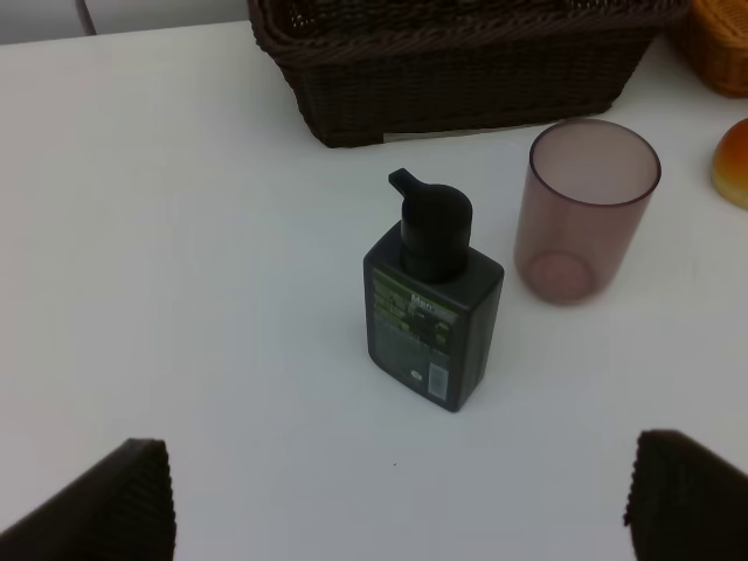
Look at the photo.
From the tips of the fingers, how far is it to the dark green bottle seen at (431,305)?
[1] 17 inches
[2] 4 inches
[3] 35 inches
[4] 8 inches
=> [4]
